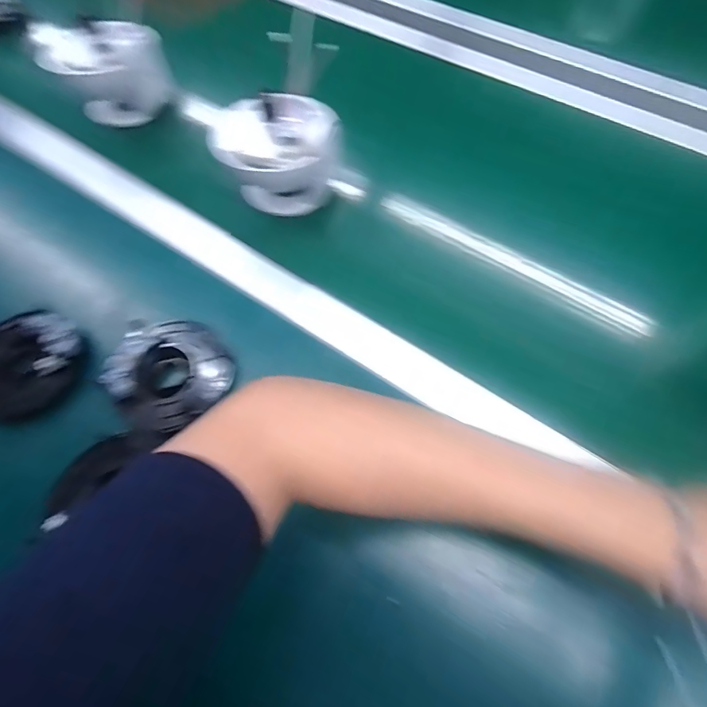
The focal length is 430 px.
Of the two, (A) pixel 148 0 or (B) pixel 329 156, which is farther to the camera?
(A) pixel 148 0

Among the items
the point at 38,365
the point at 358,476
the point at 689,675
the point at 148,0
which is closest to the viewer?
the point at 358,476

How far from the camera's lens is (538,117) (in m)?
0.50

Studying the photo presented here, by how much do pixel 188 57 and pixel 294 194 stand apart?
0.60m

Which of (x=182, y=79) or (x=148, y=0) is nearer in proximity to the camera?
(x=148, y=0)

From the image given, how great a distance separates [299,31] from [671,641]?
0.61 m

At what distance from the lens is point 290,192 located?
468mm

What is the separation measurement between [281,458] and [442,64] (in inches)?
19.54

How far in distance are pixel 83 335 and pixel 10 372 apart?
65mm

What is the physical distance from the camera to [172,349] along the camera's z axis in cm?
40.5

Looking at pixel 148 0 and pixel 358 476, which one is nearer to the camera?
pixel 358 476

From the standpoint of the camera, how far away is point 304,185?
0.46m

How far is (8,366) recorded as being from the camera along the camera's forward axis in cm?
39.9

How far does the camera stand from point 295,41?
0.42 meters

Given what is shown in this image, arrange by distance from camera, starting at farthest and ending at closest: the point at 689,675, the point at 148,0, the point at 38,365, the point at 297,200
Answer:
the point at 148,0 > the point at 297,200 > the point at 38,365 > the point at 689,675

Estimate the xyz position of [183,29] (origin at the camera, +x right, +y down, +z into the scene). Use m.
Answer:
(-0.321, -0.618, 0.779)

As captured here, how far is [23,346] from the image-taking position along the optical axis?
15.93 inches

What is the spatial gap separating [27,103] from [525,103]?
683mm

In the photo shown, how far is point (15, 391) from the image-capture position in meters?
0.39

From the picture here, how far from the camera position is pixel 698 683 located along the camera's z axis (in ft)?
1.00

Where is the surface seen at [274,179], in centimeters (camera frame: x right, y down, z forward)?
(-8.7, -19.5, 46.5)

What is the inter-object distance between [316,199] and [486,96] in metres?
0.25

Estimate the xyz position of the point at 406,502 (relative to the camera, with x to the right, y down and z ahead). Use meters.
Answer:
(0.027, 0.072, 0.222)
